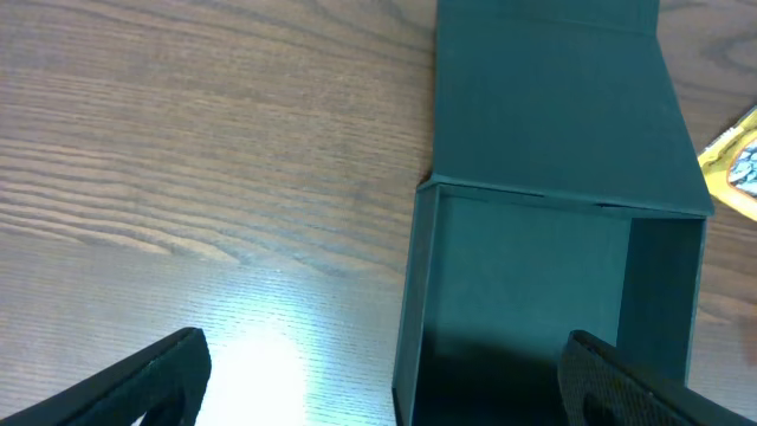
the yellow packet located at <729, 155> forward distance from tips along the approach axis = 265 millimeters
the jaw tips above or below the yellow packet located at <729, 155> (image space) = Below
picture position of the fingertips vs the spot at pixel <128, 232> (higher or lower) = Lower
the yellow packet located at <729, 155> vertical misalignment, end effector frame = Down by 33 millimeters
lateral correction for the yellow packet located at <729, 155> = Right
